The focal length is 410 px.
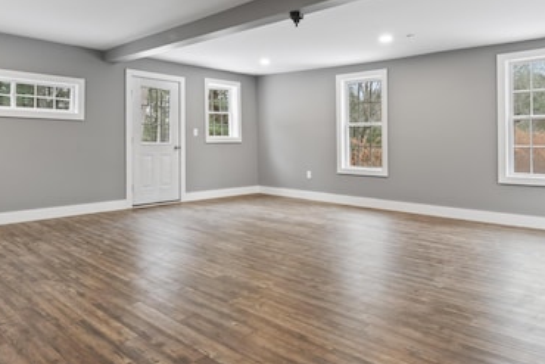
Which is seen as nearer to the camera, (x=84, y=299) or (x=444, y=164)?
(x=84, y=299)

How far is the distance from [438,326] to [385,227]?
2904 millimetres

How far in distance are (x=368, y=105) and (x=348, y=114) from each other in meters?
0.42

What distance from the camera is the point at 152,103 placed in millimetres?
6828

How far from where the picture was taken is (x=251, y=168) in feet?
28.4

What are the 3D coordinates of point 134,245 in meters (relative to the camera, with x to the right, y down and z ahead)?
(-1.44, 0.65, 4.27)

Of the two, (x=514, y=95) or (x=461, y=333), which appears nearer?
(x=461, y=333)

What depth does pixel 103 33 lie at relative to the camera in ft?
16.5

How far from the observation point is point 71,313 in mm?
2573

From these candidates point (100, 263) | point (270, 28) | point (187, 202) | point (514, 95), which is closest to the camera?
point (100, 263)

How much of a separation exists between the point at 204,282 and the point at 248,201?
176 inches

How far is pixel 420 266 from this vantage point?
3794 mm

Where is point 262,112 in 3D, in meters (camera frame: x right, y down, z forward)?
(-0.22, -1.47, 8.53)

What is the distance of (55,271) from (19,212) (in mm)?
2499

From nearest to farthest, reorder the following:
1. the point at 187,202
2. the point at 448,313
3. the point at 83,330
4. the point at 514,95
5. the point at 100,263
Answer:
the point at 83,330 < the point at 448,313 < the point at 100,263 < the point at 514,95 < the point at 187,202

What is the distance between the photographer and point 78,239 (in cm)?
446

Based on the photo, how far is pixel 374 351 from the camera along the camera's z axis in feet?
7.38

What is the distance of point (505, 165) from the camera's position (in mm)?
5821

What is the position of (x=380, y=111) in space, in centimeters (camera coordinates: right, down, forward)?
(180, -121, 702)

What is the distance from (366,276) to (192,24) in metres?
3.29

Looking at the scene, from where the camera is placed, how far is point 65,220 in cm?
549

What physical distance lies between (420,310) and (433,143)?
13.6 feet

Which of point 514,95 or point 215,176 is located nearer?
point 514,95
